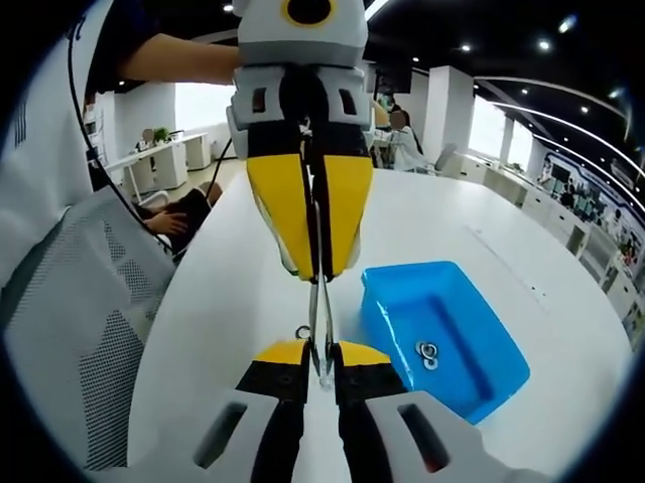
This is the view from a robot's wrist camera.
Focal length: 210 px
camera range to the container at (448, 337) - 19.0 cm.
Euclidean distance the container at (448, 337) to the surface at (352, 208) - 20.5 cm.
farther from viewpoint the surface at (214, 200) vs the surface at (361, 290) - The surface at (214, 200).
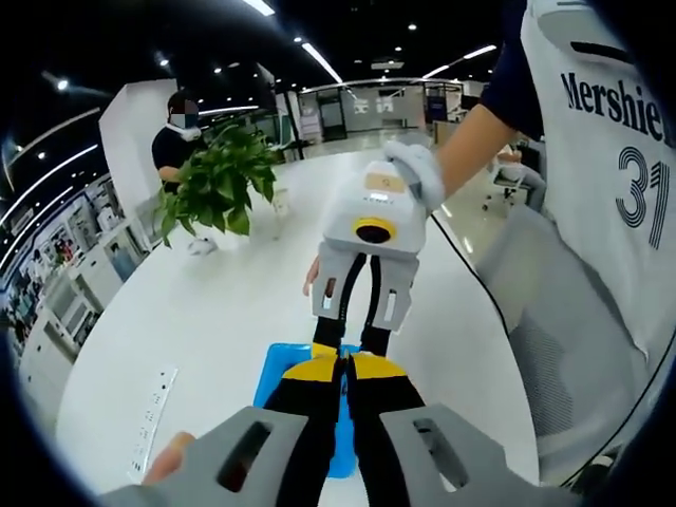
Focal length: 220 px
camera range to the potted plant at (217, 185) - 43.1 cm.
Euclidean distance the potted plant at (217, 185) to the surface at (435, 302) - 51.2 cm.
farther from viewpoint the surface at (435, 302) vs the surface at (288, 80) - The surface at (288, 80).
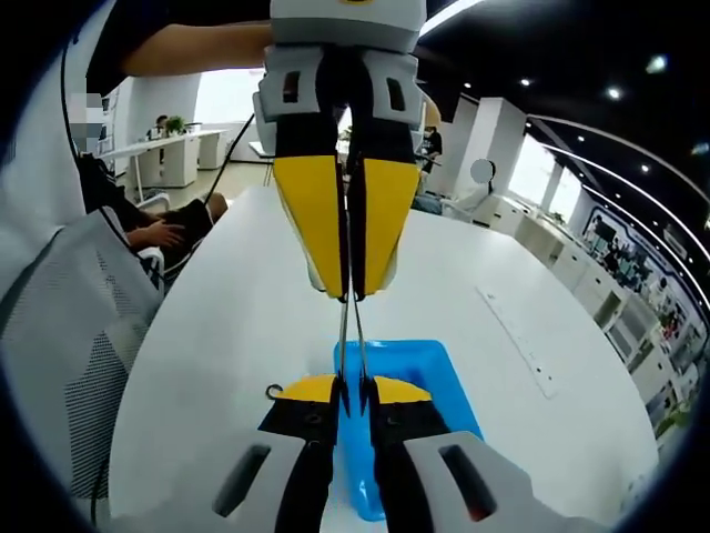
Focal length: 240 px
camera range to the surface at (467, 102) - 336.4 cm.
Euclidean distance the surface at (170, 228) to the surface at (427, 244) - 84.6 cm.
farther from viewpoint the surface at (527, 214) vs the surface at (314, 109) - The surface at (527, 214).
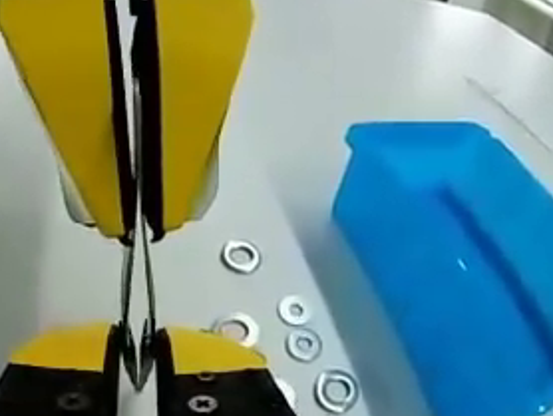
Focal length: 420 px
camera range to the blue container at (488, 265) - 24.1 cm.
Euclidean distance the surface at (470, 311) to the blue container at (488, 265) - 10.8 cm.
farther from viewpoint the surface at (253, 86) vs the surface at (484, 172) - The surface at (253, 86).
